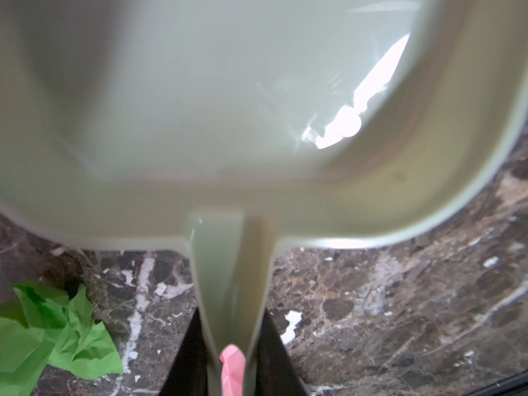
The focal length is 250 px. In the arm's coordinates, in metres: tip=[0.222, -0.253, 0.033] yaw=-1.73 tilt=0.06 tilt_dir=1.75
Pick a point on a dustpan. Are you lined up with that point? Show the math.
Dustpan: pixel (169, 74)
Spot straight below the gripper: (232, 268)
Error right in the picture ≈ -0.018 m
Error up in the picture ≈ 0.080 m
Picture right, in the arm's axes = (cos(yaw), sin(yaw)) = (cos(-1.73), sin(-1.73)) = (-0.159, -0.987)
Picture up, in the arm's axes = (-sin(yaw), cos(yaw)) = (0.987, -0.159)
Move = error right × picture right + error up × picture up = -0.018 × (-0.159, -0.987) + 0.080 × (0.987, -0.159) = (0.082, 0.005) m
Target = tip + move = (0.222, -0.253) + (0.082, 0.005) = (0.304, -0.248) m
Distance to move = √(0.082² + 0.005²) = 0.082 m
Lined up (within 0.02 m)? 0.082 ≥ 0.02, so no
